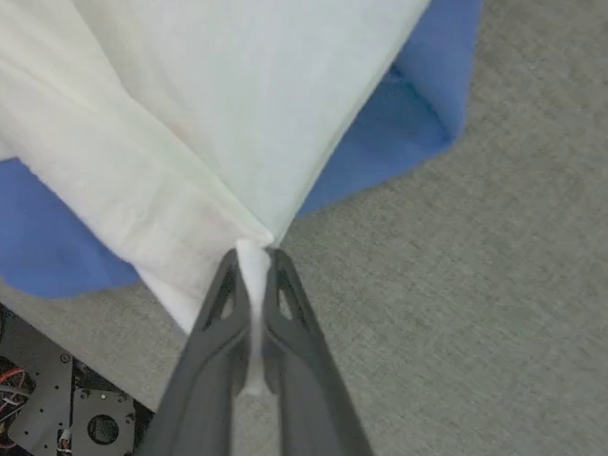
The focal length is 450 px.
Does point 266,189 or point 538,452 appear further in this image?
point 538,452

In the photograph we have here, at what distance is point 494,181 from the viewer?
12.9cm

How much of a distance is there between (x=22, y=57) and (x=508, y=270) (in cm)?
14.8

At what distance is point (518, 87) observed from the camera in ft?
0.405

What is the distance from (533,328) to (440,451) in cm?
4.8

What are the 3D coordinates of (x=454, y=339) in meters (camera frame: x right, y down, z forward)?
(0.044, 0.033, 0.140)

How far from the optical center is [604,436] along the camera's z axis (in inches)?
5.68

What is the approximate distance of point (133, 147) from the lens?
0.112 metres

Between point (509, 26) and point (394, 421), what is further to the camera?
point (394, 421)

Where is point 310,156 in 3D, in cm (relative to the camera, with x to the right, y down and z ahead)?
(0.1, -1.9, 12.1)

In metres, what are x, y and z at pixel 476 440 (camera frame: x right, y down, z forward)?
(0.053, 0.066, 0.147)

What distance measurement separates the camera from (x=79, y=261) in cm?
13.1

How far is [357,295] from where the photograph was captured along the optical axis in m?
0.137

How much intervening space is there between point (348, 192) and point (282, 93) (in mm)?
34

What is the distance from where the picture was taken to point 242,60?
0.389 ft

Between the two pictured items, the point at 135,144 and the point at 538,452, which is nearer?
the point at 135,144

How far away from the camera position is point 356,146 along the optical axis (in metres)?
0.128

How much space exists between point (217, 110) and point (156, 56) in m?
0.024

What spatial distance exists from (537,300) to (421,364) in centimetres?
3.8

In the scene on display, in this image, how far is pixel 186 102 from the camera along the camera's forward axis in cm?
12.0

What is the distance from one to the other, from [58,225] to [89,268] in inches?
0.65
